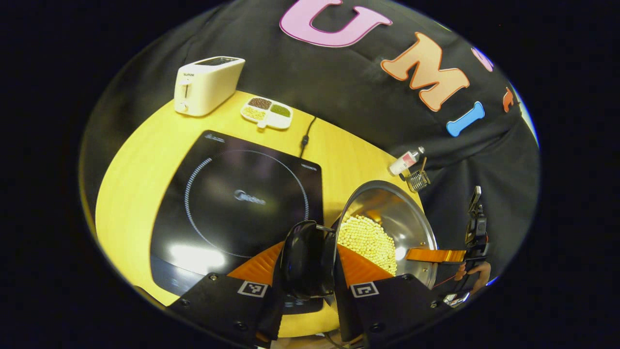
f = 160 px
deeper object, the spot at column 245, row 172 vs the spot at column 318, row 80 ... the spot at column 318, row 80
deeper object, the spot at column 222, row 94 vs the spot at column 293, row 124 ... the spot at column 293, row 124
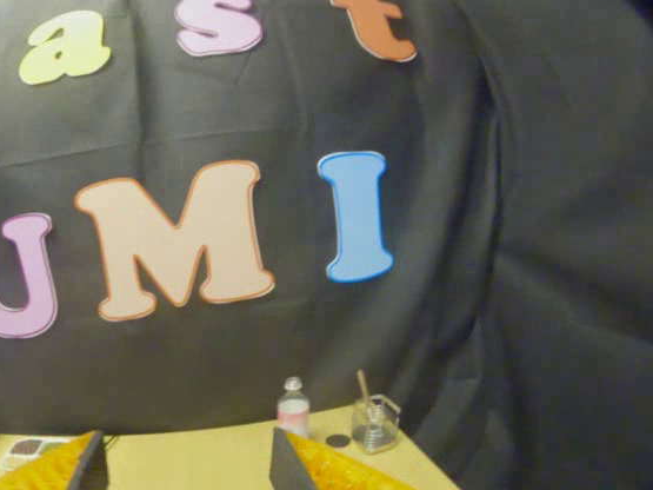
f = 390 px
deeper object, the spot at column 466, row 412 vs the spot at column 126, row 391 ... the spot at column 466, row 412
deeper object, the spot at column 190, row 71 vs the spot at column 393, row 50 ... the spot at column 393, row 50
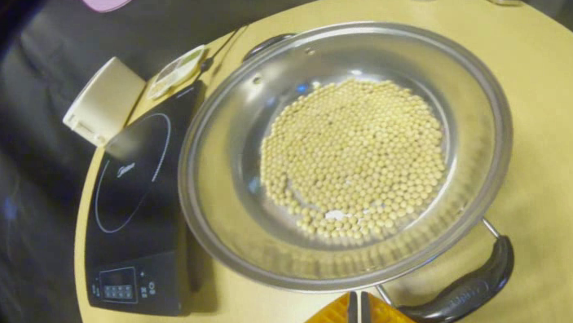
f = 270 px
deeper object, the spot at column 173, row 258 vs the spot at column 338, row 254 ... the spot at column 173, row 258
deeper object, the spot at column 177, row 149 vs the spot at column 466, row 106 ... the spot at column 177, row 149
